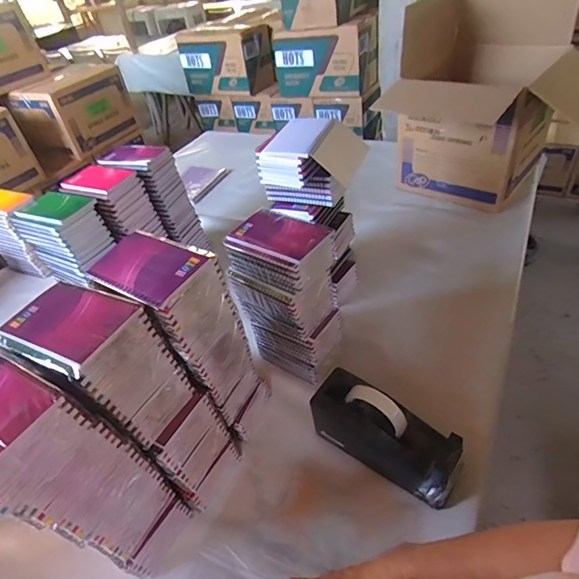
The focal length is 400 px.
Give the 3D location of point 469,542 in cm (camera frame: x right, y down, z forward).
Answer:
(18.2, 25.7, 40.8)

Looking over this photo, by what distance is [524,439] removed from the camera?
131.6 cm

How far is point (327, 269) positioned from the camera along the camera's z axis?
591mm

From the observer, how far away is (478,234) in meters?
0.93

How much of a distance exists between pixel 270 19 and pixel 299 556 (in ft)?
7.41

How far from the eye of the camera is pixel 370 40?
1743mm

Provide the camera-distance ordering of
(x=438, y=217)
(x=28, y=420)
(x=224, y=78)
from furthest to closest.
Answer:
(x=224, y=78), (x=438, y=217), (x=28, y=420)

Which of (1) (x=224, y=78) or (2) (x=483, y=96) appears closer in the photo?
(2) (x=483, y=96)

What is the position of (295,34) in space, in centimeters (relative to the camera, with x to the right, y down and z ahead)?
(2.5, -111.4, 175.5)

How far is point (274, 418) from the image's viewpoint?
2.162 ft

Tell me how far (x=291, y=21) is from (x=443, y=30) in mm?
914

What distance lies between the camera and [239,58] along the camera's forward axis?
1892 mm

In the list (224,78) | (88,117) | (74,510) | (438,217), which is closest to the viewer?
(74,510)

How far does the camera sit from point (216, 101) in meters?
2.14

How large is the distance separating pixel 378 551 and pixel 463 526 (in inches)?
4.31

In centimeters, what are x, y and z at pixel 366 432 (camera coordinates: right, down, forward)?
(10.4, 19.1, 54.0)

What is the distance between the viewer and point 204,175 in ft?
4.54

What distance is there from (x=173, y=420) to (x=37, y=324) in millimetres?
189

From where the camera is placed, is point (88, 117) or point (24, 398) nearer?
point (24, 398)

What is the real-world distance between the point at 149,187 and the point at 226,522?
24.47 inches

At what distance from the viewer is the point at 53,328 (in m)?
0.39

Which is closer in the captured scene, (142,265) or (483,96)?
(142,265)

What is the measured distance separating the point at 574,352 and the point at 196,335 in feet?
5.19
